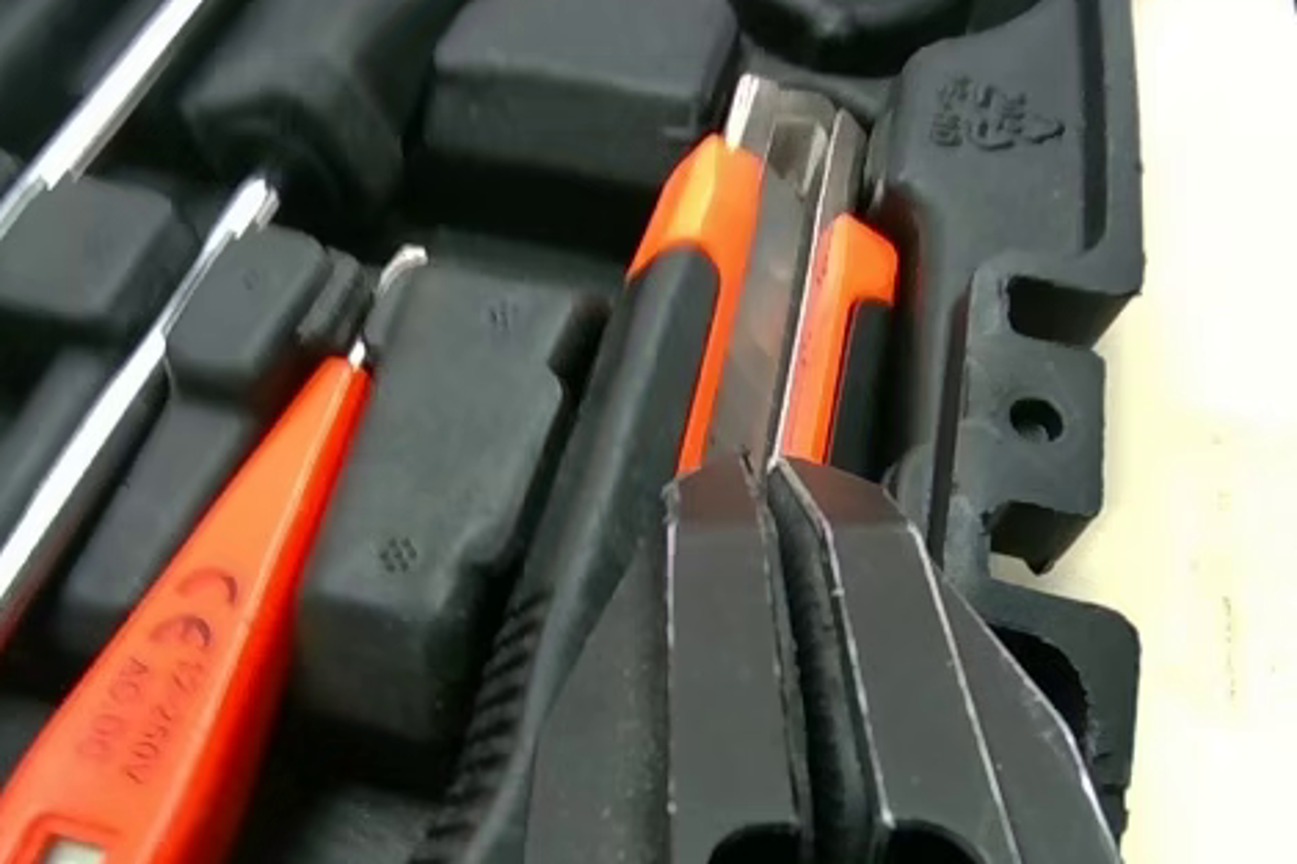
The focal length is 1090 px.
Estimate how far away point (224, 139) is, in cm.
13.2
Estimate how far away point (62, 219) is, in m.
0.121
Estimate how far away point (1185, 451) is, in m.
0.153
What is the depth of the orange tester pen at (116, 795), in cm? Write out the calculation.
True size ≈ 1.8 cm
Edges: (30, 745), (223, 857)
Size in pixels = √((223 − 30)² + (857 − 745)²) = 223 px
Depth = focal length × true size ÷ size in pixels = 1090 × 1.8 ÷ 223 = 8.8 cm
